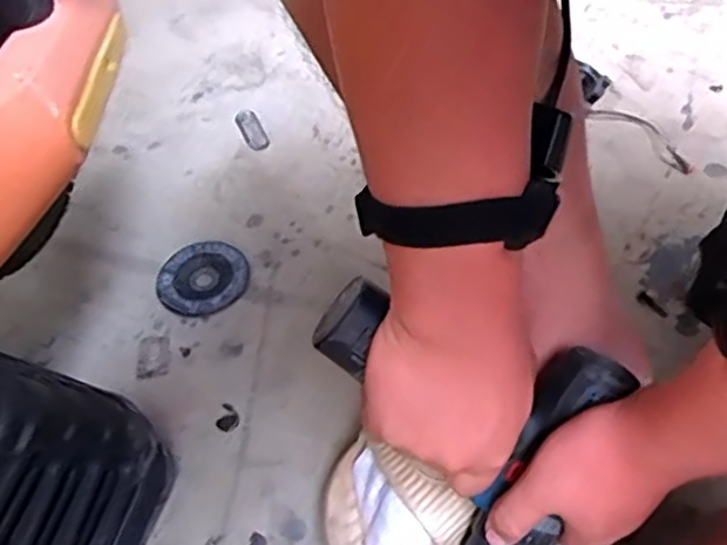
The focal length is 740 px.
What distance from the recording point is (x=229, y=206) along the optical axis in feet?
2.628

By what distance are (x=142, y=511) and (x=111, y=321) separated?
236 mm

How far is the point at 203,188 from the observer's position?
2.719ft

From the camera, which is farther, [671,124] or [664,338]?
[671,124]

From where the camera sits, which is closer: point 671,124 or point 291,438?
point 291,438

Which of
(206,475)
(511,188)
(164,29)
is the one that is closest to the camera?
(511,188)

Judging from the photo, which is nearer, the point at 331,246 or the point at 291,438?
the point at 291,438

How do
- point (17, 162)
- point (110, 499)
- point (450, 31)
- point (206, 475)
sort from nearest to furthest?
point (450, 31)
point (17, 162)
point (110, 499)
point (206, 475)

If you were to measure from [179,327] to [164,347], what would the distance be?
0.081 feet

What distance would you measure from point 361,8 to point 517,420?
22.7 centimetres

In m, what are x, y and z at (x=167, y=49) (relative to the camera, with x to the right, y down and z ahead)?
(-0.269, -0.305, 1.022)

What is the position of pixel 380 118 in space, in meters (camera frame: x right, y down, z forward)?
(0.007, -0.061, 0.294)

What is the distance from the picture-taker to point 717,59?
2.920ft

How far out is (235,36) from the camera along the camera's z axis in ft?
3.352

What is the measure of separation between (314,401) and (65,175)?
0.903ft

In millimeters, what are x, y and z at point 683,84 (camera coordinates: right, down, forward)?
(374, -219, 865)

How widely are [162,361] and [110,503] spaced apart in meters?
0.206

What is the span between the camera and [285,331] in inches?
26.86

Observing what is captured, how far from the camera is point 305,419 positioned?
624 millimetres

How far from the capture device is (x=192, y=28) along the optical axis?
1.055 metres

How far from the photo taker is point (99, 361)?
26.82 inches

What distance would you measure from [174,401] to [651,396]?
16.34 inches

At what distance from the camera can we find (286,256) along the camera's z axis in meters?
0.750
